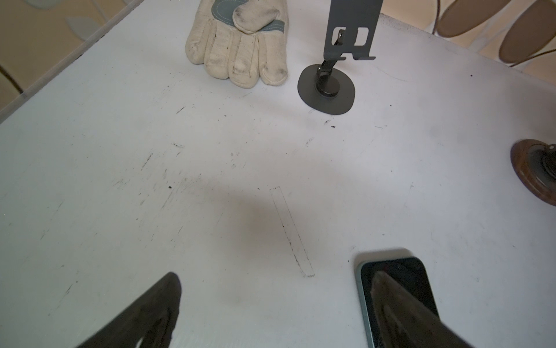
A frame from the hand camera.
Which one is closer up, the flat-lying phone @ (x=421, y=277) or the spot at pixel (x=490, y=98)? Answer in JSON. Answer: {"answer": "flat-lying phone @ (x=421, y=277)"}
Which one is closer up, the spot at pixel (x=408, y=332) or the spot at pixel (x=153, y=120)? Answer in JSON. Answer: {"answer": "spot at pixel (x=408, y=332)"}
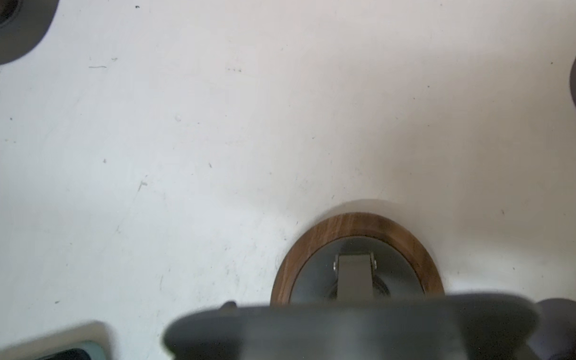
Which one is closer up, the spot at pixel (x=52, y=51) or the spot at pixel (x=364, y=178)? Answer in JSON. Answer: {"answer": "spot at pixel (x=364, y=178)"}
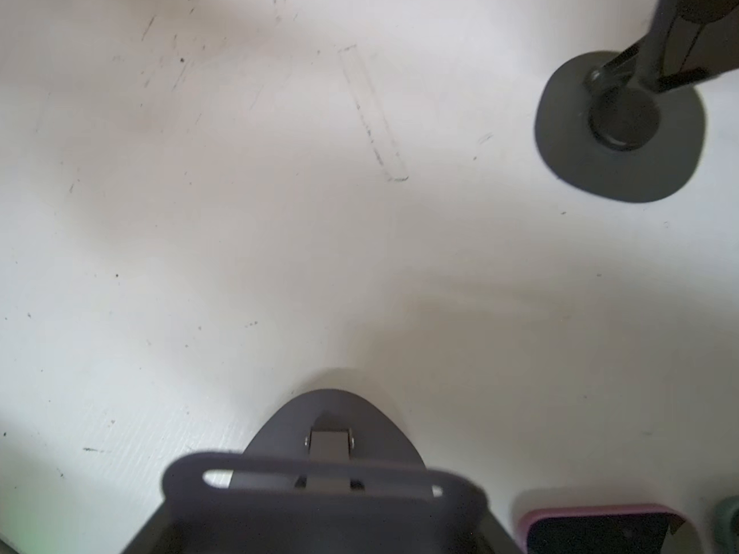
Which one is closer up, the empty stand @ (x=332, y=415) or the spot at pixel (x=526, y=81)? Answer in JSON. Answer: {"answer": "empty stand @ (x=332, y=415)"}
